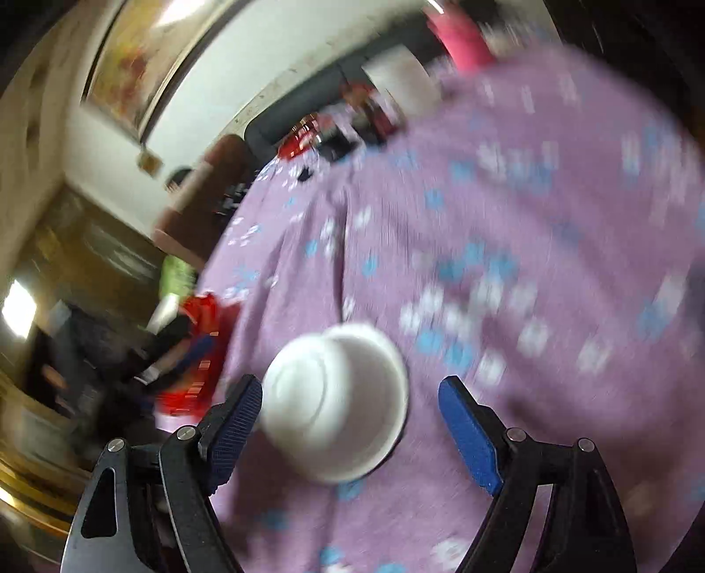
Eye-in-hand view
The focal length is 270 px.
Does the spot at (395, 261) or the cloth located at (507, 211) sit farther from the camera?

The spot at (395, 261)

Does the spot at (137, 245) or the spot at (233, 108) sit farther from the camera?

The spot at (137, 245)

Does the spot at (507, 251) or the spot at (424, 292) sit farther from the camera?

The spot at (424, 292)

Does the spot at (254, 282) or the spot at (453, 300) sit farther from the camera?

The spot at (254, 282)

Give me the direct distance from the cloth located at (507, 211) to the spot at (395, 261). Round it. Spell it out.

Eleven centimetres

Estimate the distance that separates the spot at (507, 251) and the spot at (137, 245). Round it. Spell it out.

Three hundred sixty-nine centimetres

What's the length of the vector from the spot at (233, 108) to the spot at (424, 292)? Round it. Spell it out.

Two hundred five centimetres

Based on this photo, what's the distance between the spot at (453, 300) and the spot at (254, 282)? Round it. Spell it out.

Thirty centimetres

